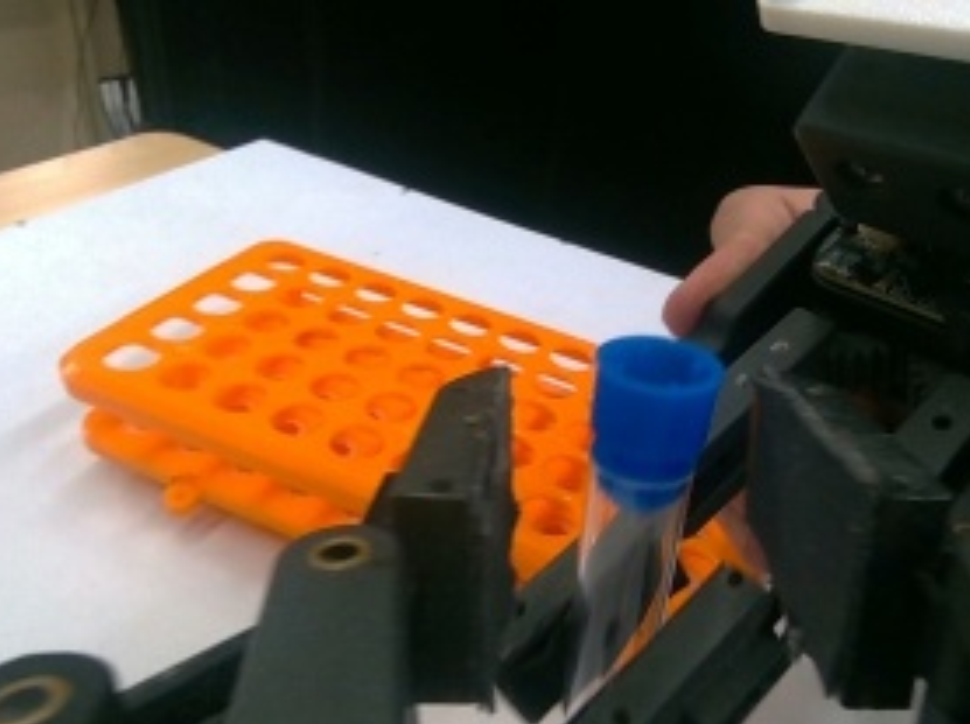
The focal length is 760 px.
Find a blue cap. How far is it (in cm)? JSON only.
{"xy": [646, 428], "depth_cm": 10.7}
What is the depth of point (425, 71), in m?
1.186
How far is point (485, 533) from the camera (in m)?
0.078
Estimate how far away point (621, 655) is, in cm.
12.9
